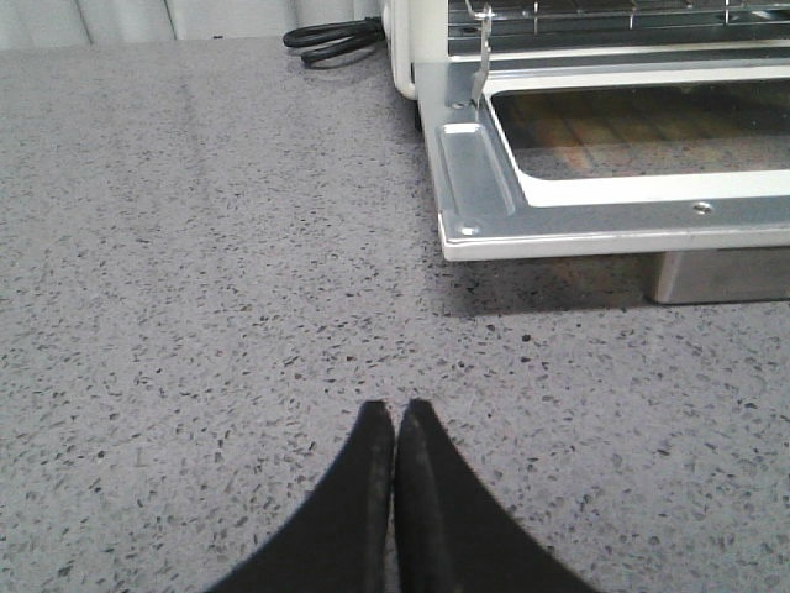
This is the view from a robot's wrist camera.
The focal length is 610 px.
left or right from the jaws to the oven: right
in-hand camera vertical offset from the tool axis to the oven: 30 mm up
forward distance from fingertips along the gripper's axis to the oven: 238 mm
